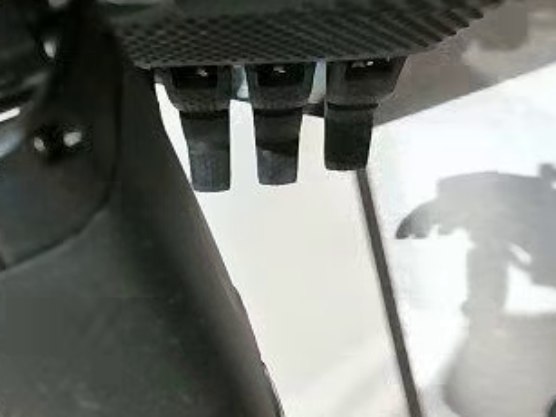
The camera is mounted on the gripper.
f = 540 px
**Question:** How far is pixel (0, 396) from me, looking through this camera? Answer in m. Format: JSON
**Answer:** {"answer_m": 0.059}

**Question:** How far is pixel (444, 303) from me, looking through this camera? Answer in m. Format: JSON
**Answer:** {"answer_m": 0.678}

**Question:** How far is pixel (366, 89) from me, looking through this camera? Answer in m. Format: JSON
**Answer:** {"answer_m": 0.149}

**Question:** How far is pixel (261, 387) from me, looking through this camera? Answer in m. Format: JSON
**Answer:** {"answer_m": 0.078}

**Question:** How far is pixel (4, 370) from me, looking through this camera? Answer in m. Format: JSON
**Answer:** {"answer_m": 0.056}

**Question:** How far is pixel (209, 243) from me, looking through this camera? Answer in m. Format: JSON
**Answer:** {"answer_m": 0.068}

